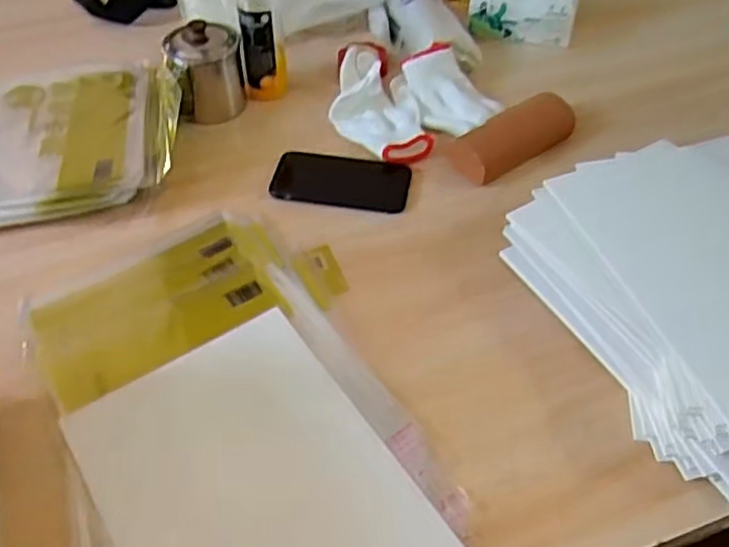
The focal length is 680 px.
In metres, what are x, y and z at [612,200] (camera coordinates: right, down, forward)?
(0.236, -0.070, 0.652)

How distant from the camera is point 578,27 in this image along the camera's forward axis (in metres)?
1.02

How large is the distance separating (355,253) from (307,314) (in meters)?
0.09

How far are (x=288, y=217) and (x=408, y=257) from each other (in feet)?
0.45

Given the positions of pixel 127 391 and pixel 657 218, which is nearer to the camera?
pixel 127 391

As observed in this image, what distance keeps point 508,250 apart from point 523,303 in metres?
0.06

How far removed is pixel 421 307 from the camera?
0.63 meters

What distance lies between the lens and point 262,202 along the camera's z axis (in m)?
0.72

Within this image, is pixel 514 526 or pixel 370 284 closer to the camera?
pixel 514 526

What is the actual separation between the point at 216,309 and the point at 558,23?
1.972ft

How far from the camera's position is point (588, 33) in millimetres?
1013

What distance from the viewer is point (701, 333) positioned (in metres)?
0.62

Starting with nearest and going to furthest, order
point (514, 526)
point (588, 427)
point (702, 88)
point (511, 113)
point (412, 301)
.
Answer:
point (514, 526) → point (588, 427) → point (412, 301) → point (511, 113) → point (702, 88)

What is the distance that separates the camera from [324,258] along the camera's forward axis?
0.67 metres

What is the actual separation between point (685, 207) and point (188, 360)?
1.570 ft

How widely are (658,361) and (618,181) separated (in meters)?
0.20

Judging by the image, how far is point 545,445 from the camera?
553 millimetres

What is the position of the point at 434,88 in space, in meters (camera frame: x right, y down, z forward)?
(0.084, -0.221, 0.812)

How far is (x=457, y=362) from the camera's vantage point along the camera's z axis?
1.964 feet

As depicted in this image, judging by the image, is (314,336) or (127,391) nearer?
(127,391)

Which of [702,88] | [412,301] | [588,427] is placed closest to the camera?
[588,427]

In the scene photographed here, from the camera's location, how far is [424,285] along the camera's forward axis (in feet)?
2.14

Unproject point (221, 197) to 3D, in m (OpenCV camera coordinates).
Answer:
(-0.155, -0.083, 0.727)
